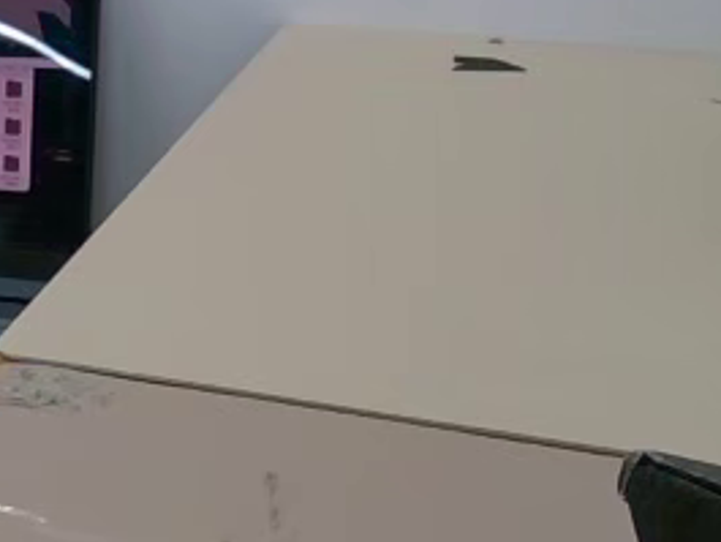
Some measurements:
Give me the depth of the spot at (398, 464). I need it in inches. 10.1 in
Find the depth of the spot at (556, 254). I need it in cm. 37.0 cm
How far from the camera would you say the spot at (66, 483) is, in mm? 236 mm
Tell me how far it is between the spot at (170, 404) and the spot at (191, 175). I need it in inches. 6.6 in
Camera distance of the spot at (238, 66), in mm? 645 mm
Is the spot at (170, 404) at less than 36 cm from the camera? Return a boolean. true
